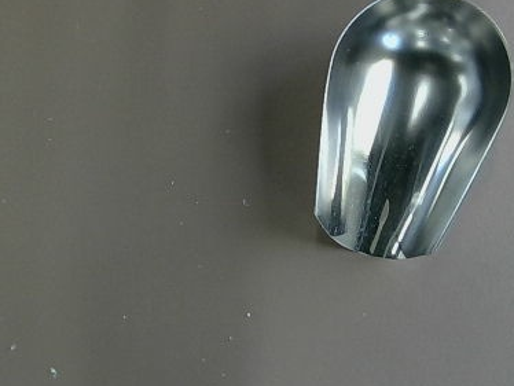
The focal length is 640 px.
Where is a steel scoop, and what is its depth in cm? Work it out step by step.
Pixel: (419, 77)
Endpoints: (352, 21), (508, 60)
Size in the image = √((508 − 352)² + (60 − 21)²) = 161 px
Actual size ≈ 8.4 cm
Depth = focal length × actual size / size in the image = 640 × 8.4 / 161 = 33.4 cm
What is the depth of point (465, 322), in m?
0.353
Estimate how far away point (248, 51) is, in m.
0.379
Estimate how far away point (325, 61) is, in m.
0.378
